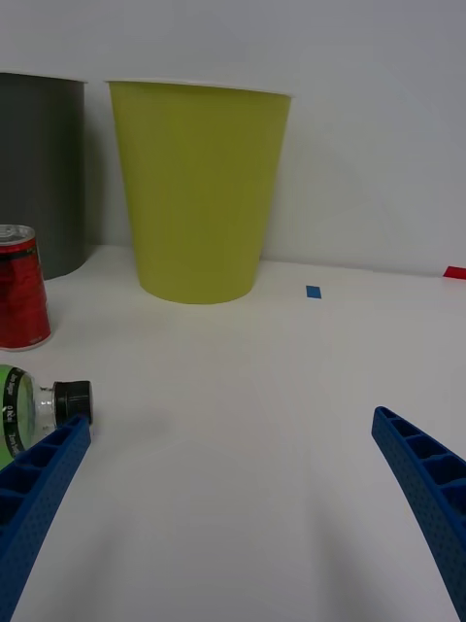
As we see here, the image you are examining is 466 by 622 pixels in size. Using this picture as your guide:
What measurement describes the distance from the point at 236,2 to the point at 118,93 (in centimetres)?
20.8

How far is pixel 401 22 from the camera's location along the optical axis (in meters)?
0.45

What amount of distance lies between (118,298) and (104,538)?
292 mm

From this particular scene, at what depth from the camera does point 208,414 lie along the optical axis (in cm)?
30.1

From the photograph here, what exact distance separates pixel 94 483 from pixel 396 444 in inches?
7.62

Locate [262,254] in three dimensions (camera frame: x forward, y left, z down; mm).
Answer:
(612, -50, -92)

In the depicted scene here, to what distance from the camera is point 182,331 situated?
1.328 ft

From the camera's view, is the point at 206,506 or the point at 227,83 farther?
the point at 227,83

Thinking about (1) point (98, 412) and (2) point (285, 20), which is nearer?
(1) point (98, 412)

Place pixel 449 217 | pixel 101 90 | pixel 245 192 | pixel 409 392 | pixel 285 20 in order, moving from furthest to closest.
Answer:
pixel 449 217 → pixel 101 90 → pixel 285 20 → pixel 245 192 → pixel 409 392

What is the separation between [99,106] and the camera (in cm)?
50.7

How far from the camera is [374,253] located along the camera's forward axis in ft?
1.95

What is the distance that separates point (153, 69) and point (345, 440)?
0.49 meters

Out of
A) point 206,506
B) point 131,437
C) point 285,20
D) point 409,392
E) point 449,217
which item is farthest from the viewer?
point 449,217

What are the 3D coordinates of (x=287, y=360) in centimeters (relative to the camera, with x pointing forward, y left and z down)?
(37.5, -5.5, 4.7)

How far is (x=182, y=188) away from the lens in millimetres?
382

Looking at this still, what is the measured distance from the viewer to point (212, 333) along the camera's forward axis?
0.41m

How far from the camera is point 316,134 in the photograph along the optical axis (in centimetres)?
51.3

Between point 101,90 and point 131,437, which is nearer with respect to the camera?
point 131,437

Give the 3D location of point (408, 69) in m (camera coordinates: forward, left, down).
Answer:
(0.469, -0.220, -0.301)

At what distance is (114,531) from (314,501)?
12.3 centimetres

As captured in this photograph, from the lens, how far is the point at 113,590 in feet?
0.62

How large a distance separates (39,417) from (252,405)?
0.520 ft
